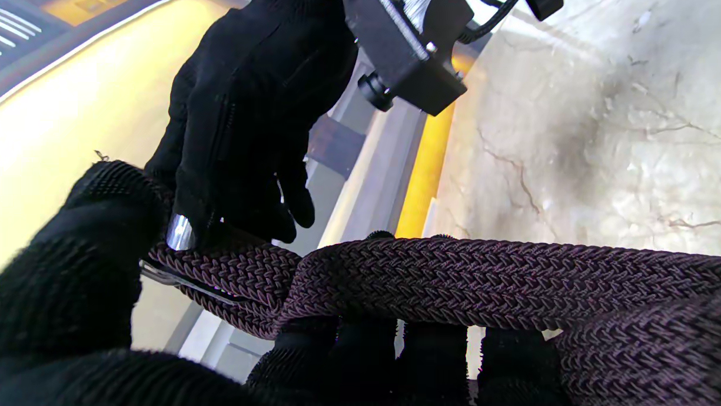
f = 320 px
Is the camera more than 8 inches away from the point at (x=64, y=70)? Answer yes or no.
yes
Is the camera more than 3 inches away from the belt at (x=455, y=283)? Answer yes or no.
yes
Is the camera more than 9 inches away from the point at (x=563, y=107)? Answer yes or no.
yes
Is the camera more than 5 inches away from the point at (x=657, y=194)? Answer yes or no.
yes
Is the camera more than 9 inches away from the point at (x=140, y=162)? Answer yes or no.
yes
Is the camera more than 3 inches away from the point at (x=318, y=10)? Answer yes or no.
yes
